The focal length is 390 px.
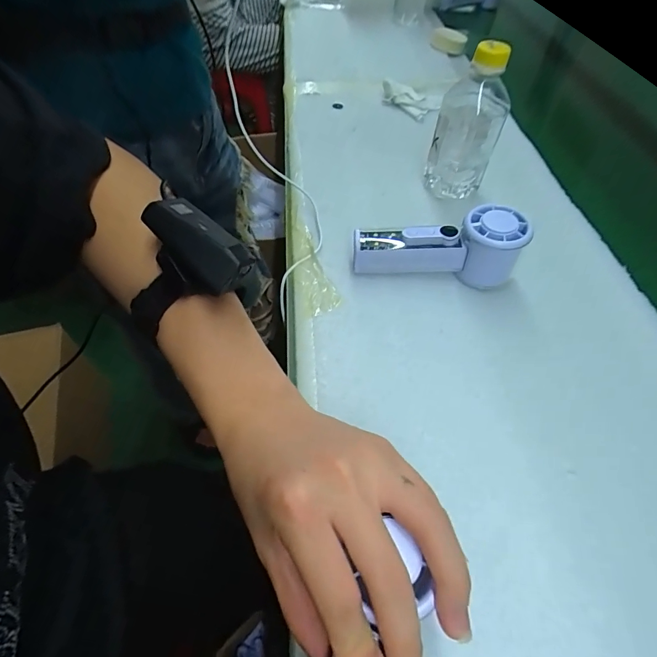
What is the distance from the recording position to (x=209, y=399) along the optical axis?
0.240 metres

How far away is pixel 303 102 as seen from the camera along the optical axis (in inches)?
24.64

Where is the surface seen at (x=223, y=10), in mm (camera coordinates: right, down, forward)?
(-361, -1095, 1360)

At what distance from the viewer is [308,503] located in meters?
0.172

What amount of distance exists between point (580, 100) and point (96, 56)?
3.932 ft

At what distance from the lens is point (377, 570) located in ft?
0.550

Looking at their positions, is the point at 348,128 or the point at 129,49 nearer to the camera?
the point at 129,49

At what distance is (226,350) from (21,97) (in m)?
0.195

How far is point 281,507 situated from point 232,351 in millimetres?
110

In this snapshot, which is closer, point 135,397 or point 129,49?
point 129,49

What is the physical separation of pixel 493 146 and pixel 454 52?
452mm

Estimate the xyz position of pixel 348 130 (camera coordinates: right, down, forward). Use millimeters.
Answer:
(32, -318, 634)

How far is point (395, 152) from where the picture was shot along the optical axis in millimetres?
677

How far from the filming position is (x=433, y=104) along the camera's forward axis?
578mm

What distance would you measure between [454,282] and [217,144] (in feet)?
1.303

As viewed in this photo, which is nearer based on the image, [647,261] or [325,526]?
[325,526]

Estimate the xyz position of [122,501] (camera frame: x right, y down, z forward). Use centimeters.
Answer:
(-20.8, 17.4, 39.8)

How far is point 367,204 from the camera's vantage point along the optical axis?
32.53 inches

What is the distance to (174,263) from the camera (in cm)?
24.1

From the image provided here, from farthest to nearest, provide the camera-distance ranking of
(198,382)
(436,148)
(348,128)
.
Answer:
1. (348,128)
2. (436,148)
3. (198,382)

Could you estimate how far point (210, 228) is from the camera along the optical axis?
0.240 m

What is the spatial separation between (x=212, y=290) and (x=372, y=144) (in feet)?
1.764

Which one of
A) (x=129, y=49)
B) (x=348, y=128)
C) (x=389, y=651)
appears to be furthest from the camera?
(x=348, y=128)
